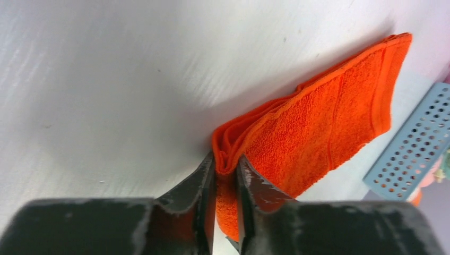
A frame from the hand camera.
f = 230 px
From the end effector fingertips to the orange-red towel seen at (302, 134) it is 3 inches.
